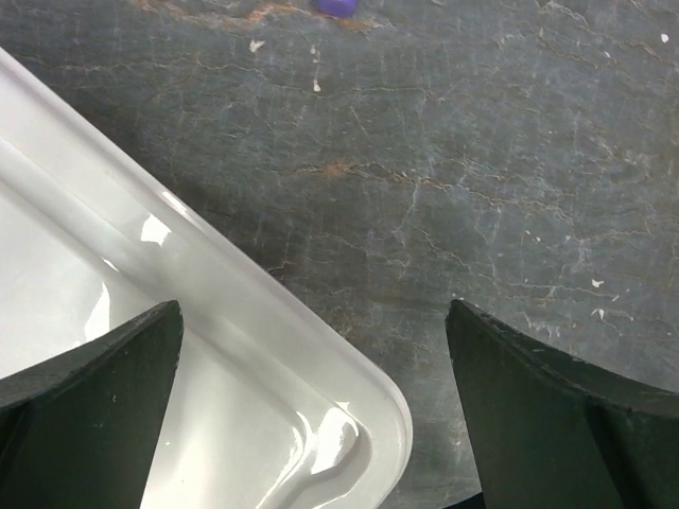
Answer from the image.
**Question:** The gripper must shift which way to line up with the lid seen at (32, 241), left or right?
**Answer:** My answer: left.

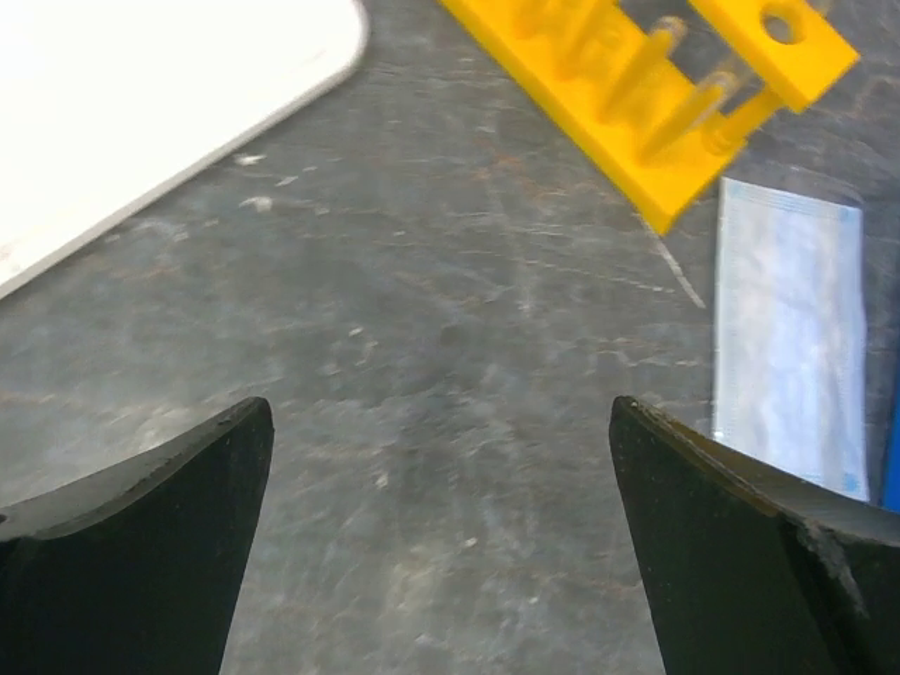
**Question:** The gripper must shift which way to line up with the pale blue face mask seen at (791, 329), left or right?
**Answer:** My answer: right.

